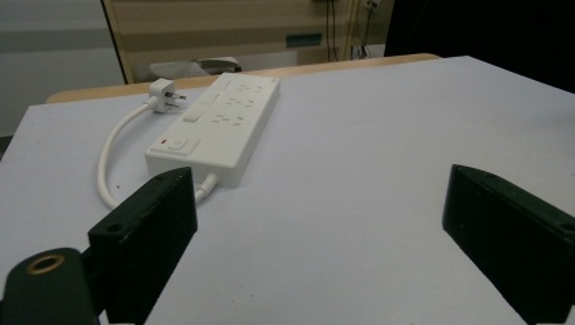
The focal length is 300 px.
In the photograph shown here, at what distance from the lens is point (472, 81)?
0.528 m

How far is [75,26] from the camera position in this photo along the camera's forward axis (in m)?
1.130

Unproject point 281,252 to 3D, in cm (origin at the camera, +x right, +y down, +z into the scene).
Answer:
(-0.5, 6.7, 21.8)

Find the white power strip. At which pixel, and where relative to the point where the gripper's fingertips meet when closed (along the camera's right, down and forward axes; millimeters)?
(216, 129), offset (-83, -42, 190)

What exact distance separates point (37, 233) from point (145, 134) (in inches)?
5.68

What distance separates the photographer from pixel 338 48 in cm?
172.4

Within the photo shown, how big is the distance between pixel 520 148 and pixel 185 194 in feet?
1.341

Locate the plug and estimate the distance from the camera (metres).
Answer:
(163, 95), 0.362 metres

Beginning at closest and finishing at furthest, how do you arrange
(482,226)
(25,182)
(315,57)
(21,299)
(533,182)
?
(21,299), (482,226), (25,182), (533,182), (315,57)

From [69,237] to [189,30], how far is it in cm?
134.1

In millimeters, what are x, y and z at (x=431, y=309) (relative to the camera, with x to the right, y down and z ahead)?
(93, 95, 188)

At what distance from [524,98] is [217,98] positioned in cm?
48.8

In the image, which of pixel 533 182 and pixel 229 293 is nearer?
pixel 229 293

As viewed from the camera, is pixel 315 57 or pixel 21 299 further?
pixel 315 57

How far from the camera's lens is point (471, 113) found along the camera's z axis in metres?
0.423

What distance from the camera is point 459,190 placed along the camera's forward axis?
89 millimetres

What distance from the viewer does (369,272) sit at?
20.7cm

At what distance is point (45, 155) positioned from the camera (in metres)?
0.293

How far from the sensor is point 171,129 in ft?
0.982
